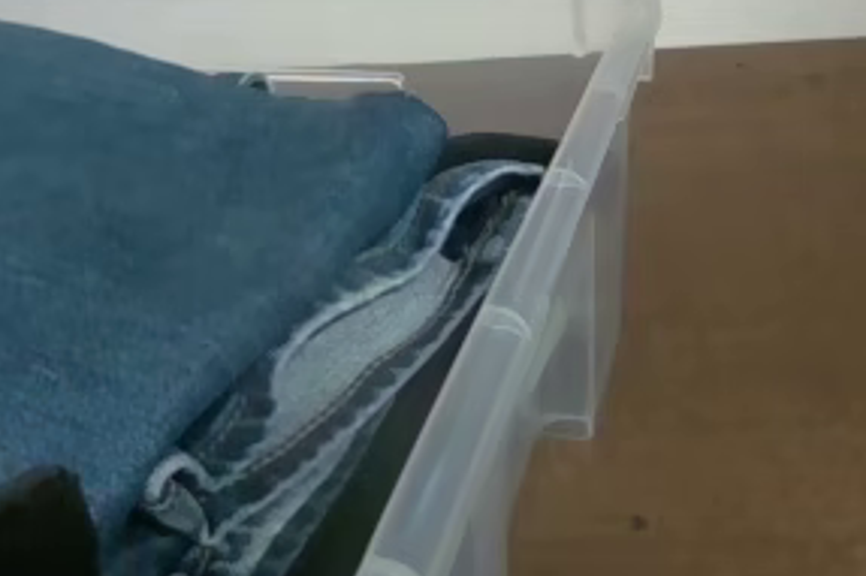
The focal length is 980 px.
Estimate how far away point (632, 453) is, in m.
0.333
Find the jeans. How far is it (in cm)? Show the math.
Pixel: (248, 481)
Edge pixels: (248, 376), (358, 456)
Span in pixels = sqrt((358 - 248)^2 + (456 - 376)^2) = 136 px
Actual span: about 3.0 cm
Depth = focal length * actual span / span in pixels = 980 * 3.0 / 136 = 21.6 cm
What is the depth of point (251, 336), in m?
0.213
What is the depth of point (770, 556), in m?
0.294
